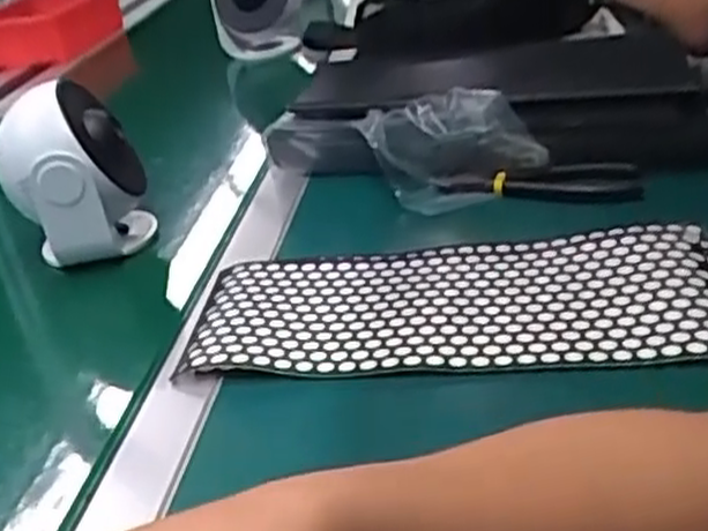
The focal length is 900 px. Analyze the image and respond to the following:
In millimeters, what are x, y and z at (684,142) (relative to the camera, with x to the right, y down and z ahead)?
(255, -95, 699)

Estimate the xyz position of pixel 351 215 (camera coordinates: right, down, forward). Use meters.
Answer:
(-0.002, -0.040, 0.722)

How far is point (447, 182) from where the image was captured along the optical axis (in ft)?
2.34

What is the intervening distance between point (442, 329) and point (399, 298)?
0.05 meters

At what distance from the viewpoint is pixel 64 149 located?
0.63 meters

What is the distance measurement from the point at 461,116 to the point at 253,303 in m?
0.23

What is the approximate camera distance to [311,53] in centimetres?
115.7

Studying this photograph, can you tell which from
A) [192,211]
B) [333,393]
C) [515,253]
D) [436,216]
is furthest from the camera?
[192,211]

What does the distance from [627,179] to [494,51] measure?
10.57 inches

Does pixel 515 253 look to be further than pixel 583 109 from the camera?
No

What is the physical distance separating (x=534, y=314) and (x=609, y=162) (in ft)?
0.72

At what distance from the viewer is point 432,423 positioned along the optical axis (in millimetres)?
488

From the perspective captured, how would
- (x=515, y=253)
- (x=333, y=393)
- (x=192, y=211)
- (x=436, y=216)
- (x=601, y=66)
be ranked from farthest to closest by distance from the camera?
1. (x=601, y=66)
2. (x=192, y=211)
3. (x=436, y=216)
4. (x=515, y=253)
5. (x=333, y=393)

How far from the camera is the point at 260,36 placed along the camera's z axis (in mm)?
1250

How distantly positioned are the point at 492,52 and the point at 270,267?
39.7 centimetres

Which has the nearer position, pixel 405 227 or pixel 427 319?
pixel 427 319

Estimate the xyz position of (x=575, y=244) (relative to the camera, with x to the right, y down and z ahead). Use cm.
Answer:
(14.6, -1.4, 59.6)

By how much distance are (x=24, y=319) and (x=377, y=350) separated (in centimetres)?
78.2

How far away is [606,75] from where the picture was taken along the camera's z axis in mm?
1006

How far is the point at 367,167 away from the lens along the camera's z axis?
764 millimetres

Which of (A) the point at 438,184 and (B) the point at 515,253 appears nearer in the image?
(B) the point at 515,253

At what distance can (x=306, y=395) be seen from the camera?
50.1 cm

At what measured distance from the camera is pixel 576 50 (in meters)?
1.02
